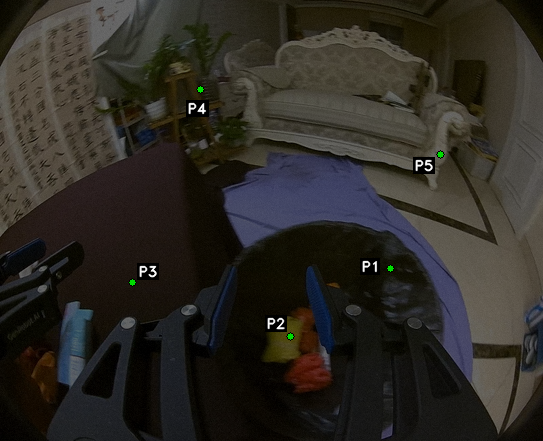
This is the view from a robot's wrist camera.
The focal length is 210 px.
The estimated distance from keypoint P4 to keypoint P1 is 149.5 centimeters.
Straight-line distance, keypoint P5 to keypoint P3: 164.6 centimeters.
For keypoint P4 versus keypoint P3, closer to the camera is keypoint P3.
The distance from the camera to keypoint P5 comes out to 104.6 centimeters.
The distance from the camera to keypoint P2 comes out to 26.7 centimeters.
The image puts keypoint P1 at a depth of 25.1 centimeters.
